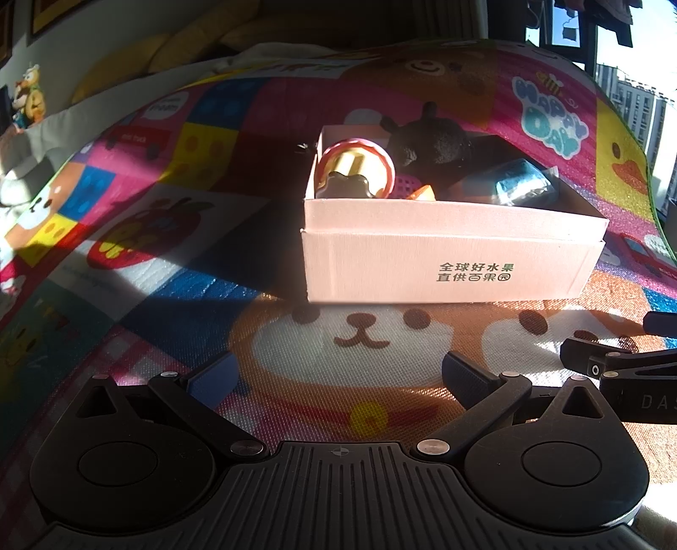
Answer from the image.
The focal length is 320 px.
Taking the spot at (461,399) as the reference, the spot at (86,330) is farther away by 4 cm.
Taking the spot at (214,374) as the reference, the spot at (460,71) is farther away by 21 cm.
Taking the spot at (502,140) as the reference, the spot at (128,205) is farther away by 8 cm.
The camera is separated from the spot at (609,275) by 21 cm.
The segment joining the spot at (128,205) and the spot at (214,374) has a length of 34 cm.
distance from the spot at (86,330) to the spot at (502,140) is roughly 37 cm
The segment joining the spot at (460,71) and the spot at (461,399) has a length of 39 cm.
